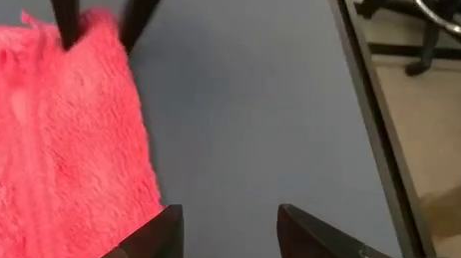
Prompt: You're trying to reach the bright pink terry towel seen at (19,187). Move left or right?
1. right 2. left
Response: 2.

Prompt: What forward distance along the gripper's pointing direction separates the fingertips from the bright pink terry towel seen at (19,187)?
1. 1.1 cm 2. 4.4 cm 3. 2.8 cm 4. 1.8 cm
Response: 3.

